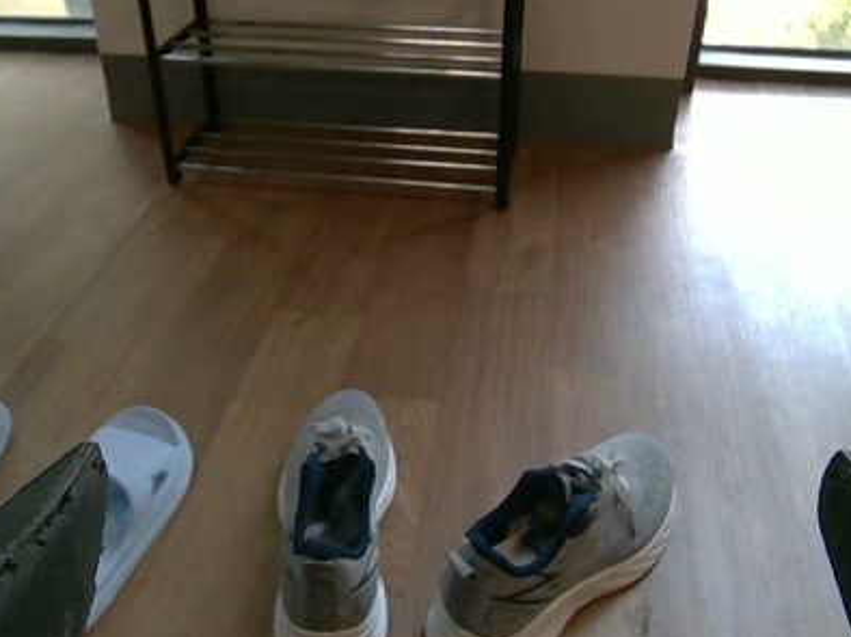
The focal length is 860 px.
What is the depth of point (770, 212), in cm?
118.3
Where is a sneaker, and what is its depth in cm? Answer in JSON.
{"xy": [582, 527], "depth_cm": 61.2}
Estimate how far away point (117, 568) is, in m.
0.678
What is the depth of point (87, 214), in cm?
121.4
